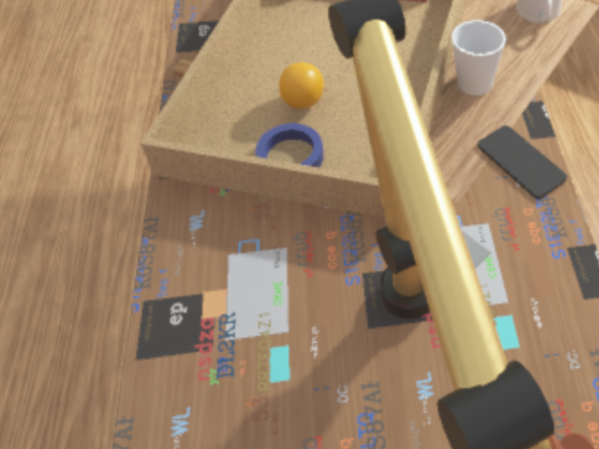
| the cup at (477, 67) → the phone at (522, 162) length (inches) | 7 |
| nearer of the cup at (477, 67) and the point at (408, 167) | point at (408, 167) |
| the point at (318, 112) z distance from camera (inches) | 49 |
| the phone at (522, 162) vs the point at (183, 2) closest | phone at (522, 162) |
| lens-to-point at (0, 252) distance (inches) | 92 |
| the point at (544, 158) z distance from camera (inches) | 44 |
